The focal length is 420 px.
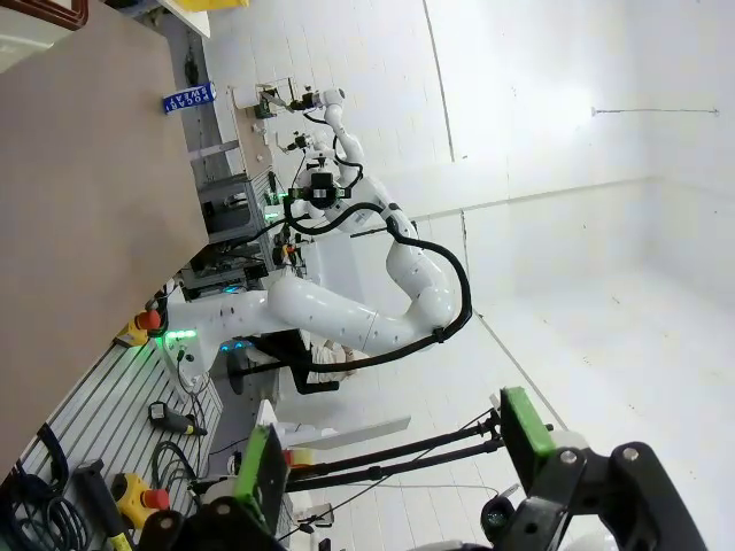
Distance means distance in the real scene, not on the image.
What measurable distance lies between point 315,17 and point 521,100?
95.45 inches

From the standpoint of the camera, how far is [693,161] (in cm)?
333.4

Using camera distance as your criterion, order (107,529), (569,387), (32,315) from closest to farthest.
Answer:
(32,315) < (107,529) < (569,387)

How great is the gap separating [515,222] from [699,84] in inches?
104.96

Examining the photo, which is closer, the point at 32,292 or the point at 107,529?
the point at 32,292

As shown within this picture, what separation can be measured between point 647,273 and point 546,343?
1.90m

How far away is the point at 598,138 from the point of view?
4020 millimetres

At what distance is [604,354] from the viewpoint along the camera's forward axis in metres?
3.31

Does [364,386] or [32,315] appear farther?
[364,386]

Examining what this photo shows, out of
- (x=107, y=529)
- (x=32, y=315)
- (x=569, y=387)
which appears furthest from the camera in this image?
(x=569, y=387)

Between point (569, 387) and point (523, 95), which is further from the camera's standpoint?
point (523, 95)

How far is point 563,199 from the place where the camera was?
4.28 meters

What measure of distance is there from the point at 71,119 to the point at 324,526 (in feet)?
5.03

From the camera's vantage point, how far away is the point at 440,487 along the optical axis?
2438mm

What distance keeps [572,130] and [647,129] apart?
40.47 inches

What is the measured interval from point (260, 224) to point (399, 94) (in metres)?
2.50

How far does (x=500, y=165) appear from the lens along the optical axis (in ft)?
13.97

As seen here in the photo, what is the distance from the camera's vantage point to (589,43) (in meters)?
3.67

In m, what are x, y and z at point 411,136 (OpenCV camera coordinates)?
(0.441, -1.570, 4.256)

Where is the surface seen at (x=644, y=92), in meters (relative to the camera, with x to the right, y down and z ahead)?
(3.172, -2.198, 3.699)

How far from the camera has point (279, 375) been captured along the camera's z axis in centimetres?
419.3

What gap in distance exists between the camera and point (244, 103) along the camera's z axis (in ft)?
7.61

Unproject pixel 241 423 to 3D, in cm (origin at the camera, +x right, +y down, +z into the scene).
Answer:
(-106.6, 116.4, 319.5)
